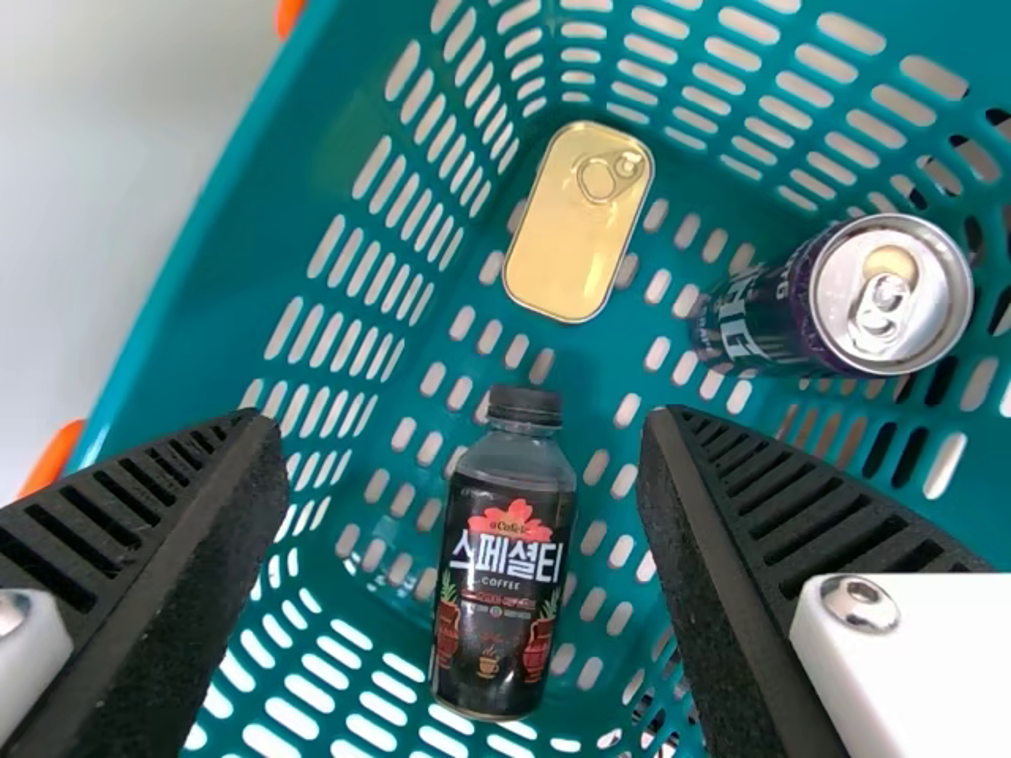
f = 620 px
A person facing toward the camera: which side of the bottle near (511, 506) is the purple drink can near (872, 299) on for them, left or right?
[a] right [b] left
[b] left
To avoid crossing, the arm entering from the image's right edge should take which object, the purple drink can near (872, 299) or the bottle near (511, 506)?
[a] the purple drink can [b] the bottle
[a] the purple drink can
